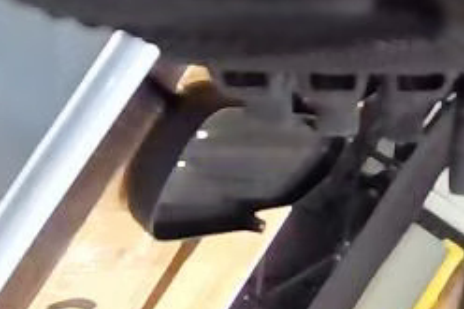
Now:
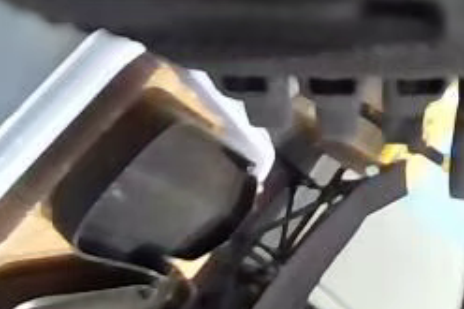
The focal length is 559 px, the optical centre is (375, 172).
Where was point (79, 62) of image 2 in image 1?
out of view
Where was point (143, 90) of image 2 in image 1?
out of view
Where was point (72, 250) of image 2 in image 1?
hidden
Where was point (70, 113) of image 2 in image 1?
out of view
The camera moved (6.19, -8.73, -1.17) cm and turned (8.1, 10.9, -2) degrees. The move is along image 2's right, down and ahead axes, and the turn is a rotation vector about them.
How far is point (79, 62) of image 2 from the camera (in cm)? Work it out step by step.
In image 1: out of view, so can't triangulate
Estimated depth ≈ 40.3 cm
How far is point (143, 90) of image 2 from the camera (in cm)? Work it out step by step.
In image 1: out of view, so can't triangulate
Estimated depth ≈ 43.9 cm
